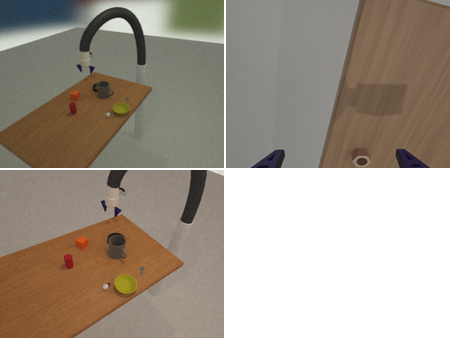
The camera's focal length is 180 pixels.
the nut at 361,161 observed depth (cm) = 18
the surface at 236,153 observed depth (cm) = 147
the surface at 265,69 observed depth (cm) = 110
the surface at 287,41 observed depth (cm) = 101
the surface at 378,25 observed depth (cm) = 12
